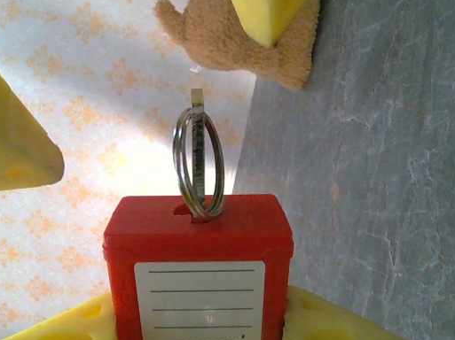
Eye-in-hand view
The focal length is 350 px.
In standard image coordinates, where y grows downward, which of the red lock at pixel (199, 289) or the brown teddy bear has the smaller y value?
=> The brown teddy bear.
If this photo were flipped upside down, would the red lock appear above the brown teddy bear?
=> Yes.
